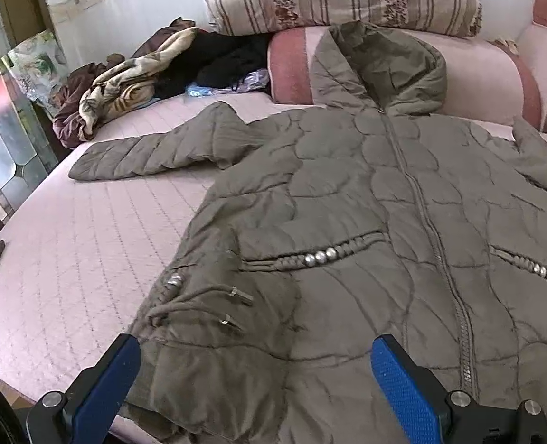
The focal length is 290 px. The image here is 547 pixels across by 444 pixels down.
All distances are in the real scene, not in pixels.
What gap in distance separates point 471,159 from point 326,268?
1.125 feet

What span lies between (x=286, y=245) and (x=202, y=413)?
15.7cm

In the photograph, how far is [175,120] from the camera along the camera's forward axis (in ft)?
2.111

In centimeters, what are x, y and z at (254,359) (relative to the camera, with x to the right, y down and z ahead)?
(-1.1, 8.6, 16.9)

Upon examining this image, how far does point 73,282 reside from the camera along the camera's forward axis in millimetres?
288

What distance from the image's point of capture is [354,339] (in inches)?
7.08

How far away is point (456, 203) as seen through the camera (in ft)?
0.966

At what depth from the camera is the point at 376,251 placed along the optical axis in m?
0.237

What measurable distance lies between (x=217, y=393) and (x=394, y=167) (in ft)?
1.111

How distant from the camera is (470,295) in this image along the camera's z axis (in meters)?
0.196

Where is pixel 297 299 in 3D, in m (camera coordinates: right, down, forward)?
(0.019, 0.059, 0.219)

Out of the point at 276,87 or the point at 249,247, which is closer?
the point at 249,247

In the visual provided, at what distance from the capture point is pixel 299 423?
0.142 m

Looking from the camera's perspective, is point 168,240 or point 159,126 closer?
point 168,240

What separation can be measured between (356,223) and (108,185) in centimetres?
42.3

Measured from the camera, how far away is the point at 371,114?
0.508m

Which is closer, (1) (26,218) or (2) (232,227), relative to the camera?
(2) (232,227)
